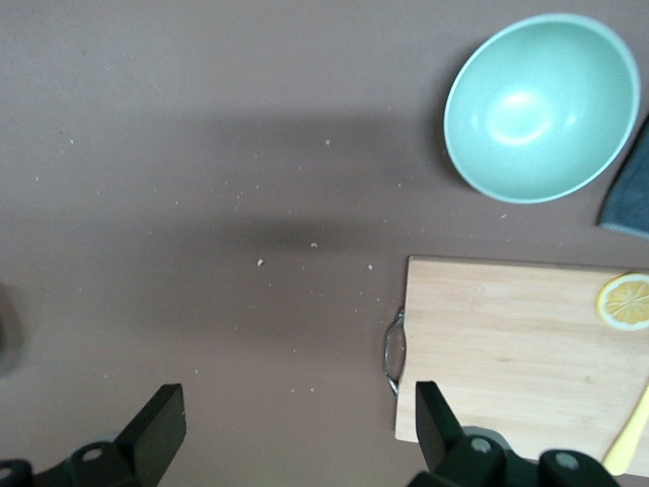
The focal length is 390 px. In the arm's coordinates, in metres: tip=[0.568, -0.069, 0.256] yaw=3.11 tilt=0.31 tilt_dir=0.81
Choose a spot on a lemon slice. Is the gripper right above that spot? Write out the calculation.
Lemon slice: at (623, 299)
Going straight down, the gripper lands at: (366, 220)
Gap right in the picture ≈ 0.244 m
Gap up in the picture ≈ -0.060 m
Picture right, in the arm's axes = (cos(yaw), sin(yaw)) = (cos(3.11), sin(3.11)) = (-1.000, 0.032)
Picture up, in the arm's axes = (-sin(yaw), cos(yaw)) = (-0.032, -1.000)
Move = gap right · picture right + gap up · picture up = 0.244 · (-1.000, 0.032) + (-0.060) · (-0.032, -1.000) = (-0.242, 0.068) m
Goal = tip + move = (0.568, -0.069) + (-0.242, 0.068) = (0.326, -0.001) m
Length of the move = √((-0.242)² + 0.068²) = 0.251 m
Lined up (within 0.02 m)? 0.251 ≥ 0.02, so no
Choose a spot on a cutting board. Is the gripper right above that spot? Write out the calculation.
Cutting board: at (514, 344)
Going straight down, the gripper lands at: (366, 220)
Gap right in the picture ≈ 0.158 m
Gap up in the picture ≈ -0.121 m
Picture right, in the arm's axes = (cos(yaw), sin(yaw)) = (cos(3.11), sin(3.11)) = (-1.000, 0.032)
Picture up, in the arm's axes = (-sin(yaw), cos(yaw)) = (-0.032, -1.000)
Move = gap right · picture right + gap up · picture up = 0.158 · (-1.000, 0.032) + (-0.121) · (-0.032, -1.000) = (-0.154, 0.126) m
Goal = tip + move = (0.568, -0.069) + (-0.154, 0.126) = (0.414, 0.057) m
Length of the move = √((-0.154)² + 0.126²) = 0.199 m
Lined up (within 0.02 m)? 0.199 ≥ 0.02, so no
